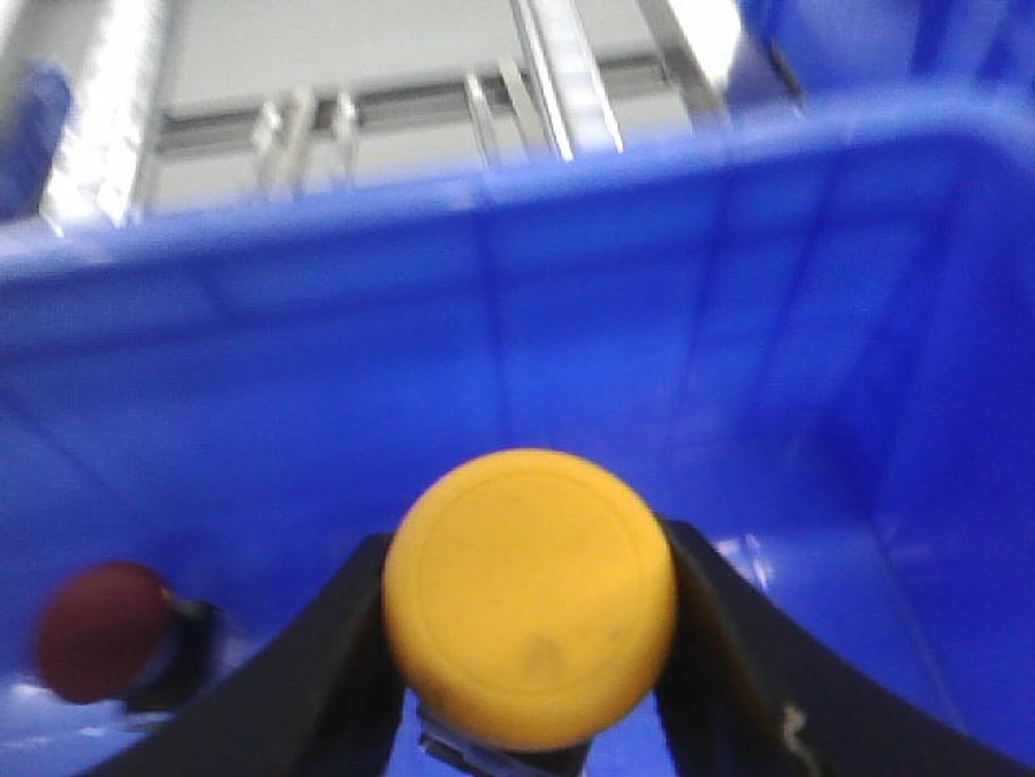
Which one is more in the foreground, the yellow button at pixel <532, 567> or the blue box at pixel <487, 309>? yellow button
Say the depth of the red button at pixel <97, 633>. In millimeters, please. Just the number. 226
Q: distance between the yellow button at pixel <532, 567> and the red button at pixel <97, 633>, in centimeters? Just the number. 17.7
